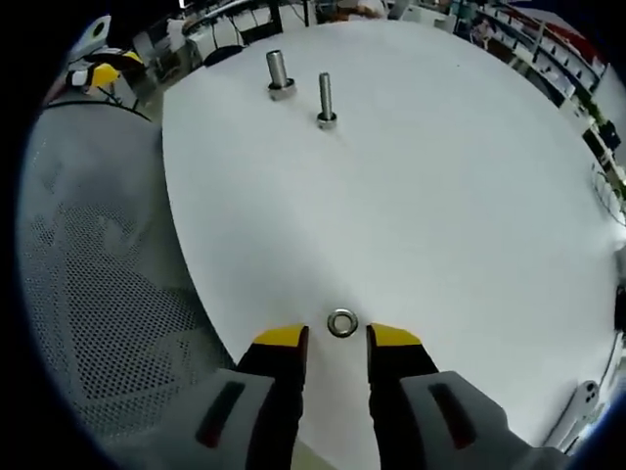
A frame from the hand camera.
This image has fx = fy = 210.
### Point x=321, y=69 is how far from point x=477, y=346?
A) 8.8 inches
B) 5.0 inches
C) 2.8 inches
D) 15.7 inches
D) 15.7 inches

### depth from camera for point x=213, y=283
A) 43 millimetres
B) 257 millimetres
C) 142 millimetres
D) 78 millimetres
C) 142 millimetres

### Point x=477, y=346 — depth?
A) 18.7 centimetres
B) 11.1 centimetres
B) 11.1 centimetres

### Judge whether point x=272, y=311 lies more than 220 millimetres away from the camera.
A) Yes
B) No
B) No

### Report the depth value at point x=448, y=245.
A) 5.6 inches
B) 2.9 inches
A) 5.6 inches

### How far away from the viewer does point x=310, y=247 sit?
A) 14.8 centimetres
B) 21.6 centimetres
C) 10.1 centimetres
A) 14.8 centimetres

